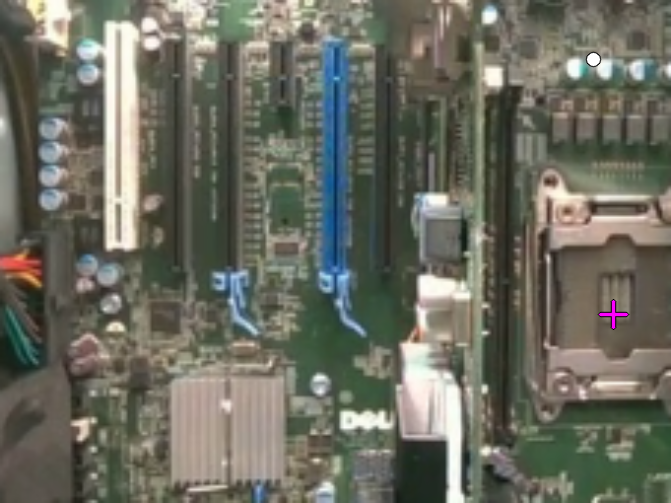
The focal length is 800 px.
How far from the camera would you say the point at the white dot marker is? 12.3 inches, roughly.
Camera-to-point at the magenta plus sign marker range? That's 12.5 inches.
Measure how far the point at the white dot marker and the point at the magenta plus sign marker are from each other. Close to 4.1 inches.
